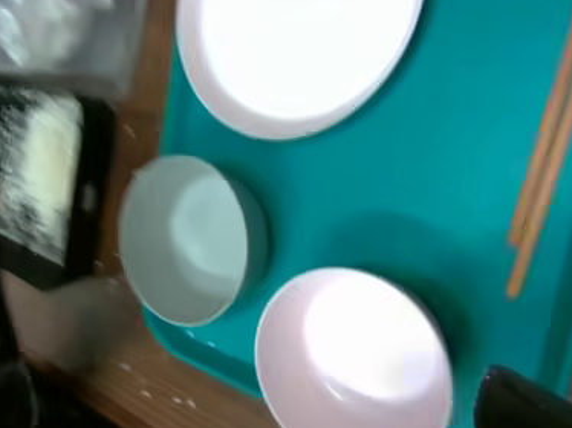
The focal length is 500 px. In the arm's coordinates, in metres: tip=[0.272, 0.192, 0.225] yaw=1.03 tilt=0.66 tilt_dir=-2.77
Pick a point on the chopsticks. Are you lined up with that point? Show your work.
Chopsticks: pixel (563, 118)
Going straight down, the gripper lands at: (461, 253)
Error right in the image ≈ 0.050 m
Error up in the image ≈ 0.076 m
Image right, in the arm's axes = (cos(yaw), sin(yaw)) = (cos(1.03), sin(1.03)) = (0.515, 0.857)
Image up, in the arm's axes = (-sin(yaw), cos(yaw)) = (-0.857, 0.515)
Move = error right * image right + error up * image up = 0.050 * (0.515, 0.857) + 0.076 * (-0.857, 0.515) = (-0.039, 0.082) m
New position = tip + move = (0.272, 0.192) + (-0.039, 0.082) = (0.233, 0.274) m
Length of the move = sqrt((-0.039)^2 + 0.082^2) = 0.091 m
Lined up (within 0.02 m)? 0.091 >= 0.02, so no
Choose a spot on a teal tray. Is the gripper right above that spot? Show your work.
Teal tray: pixel (458, 197)
Going straight down, the gripper lands at: (461, 253)
Error right in the image ≈ -0.003 m
Error up in the image ≈ 0.033 m
Image right, in the arm's axes = (cos(yaw), sin(yaw)) = (cos(1.03), sin(1.03)) = (0.515, 0.857)
Image up, in the arm's axes = (-sin(yaw), cos(yaw)) = (-0.857, 0.515)
Move = error right * image right + error up * image up = -0.003 * (0.515, 0.857) + 0.033 * (-0.857, 0.515) = (-0.030, 0.014) m
New position = tip + move = (0.272, 0.192) + (-0.030, 0.014) = (0.242, 0.206) m
Length of the move = sqrt((-0.030)^2 + 0.014^2) = 0.033 m
Lined up (within 0.02 m)? 0.033 >= 0.02, so no
